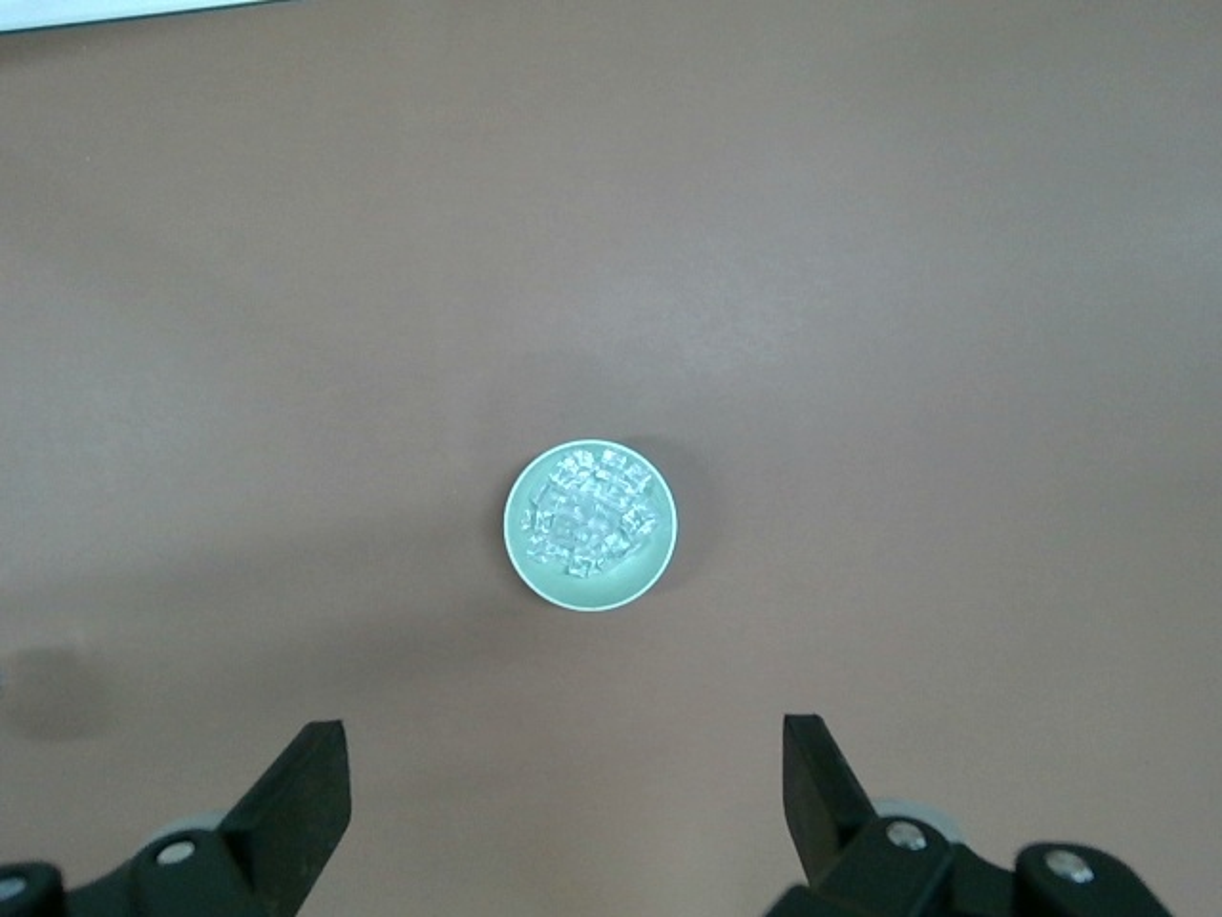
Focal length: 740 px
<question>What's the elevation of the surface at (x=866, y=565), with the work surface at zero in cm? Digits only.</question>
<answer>0.0</answer>
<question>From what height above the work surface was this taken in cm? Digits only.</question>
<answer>61.9</answer>
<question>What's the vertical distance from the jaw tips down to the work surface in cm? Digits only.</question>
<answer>46.1</answer>
